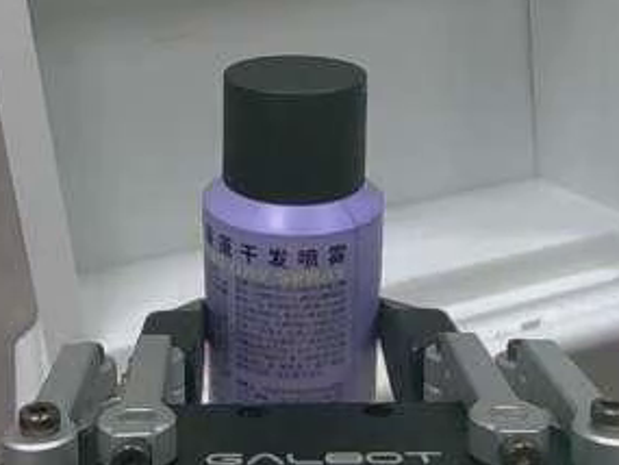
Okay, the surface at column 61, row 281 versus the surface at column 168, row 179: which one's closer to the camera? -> The surface at column 61, row 281
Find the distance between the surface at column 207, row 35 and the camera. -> 40.2 centimetres
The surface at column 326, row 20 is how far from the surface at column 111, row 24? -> 10.7 centimetres
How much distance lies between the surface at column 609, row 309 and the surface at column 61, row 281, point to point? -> 23.4 centimetres
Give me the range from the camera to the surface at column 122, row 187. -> 41.2 centimetres
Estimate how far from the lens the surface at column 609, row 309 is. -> 38.9 centimetres
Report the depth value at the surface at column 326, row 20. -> 42.0 centimetres
